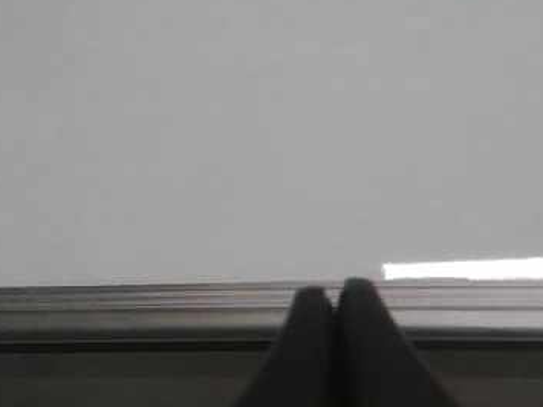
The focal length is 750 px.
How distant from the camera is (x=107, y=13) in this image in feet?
1.069

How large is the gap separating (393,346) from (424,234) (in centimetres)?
19.8

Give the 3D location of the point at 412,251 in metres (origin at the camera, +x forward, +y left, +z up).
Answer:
(0.286, -0.054, -0.019)

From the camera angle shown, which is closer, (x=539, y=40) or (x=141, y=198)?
(x=539, y=40)

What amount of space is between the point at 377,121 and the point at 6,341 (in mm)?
172

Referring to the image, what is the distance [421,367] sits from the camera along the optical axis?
0.089 m

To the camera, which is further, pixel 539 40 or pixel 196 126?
pixel 196 126

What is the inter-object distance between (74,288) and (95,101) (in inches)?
3.04

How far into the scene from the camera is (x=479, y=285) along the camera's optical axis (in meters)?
0.280

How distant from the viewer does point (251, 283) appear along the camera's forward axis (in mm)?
300

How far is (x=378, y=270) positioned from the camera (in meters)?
0.289

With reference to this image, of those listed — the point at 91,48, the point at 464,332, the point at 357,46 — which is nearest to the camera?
the point at 464,332

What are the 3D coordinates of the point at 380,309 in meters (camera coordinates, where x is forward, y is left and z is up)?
(0.104, -0.015, -0.015)

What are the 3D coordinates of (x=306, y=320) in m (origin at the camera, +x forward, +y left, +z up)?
(0.101, -0.005, -0.015)

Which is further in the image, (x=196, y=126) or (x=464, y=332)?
(x=196, y=126)

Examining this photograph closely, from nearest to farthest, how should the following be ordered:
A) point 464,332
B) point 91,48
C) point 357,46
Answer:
point 464,332, point 357,46, point 91,48

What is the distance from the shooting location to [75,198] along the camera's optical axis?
32.0 cm

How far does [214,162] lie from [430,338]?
10.9 centimetres

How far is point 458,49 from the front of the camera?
29.0 cm

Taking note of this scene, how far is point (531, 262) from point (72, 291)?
18.1cm

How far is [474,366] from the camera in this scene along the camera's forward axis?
0.292 m

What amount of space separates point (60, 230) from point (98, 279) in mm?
26

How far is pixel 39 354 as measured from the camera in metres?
0.322
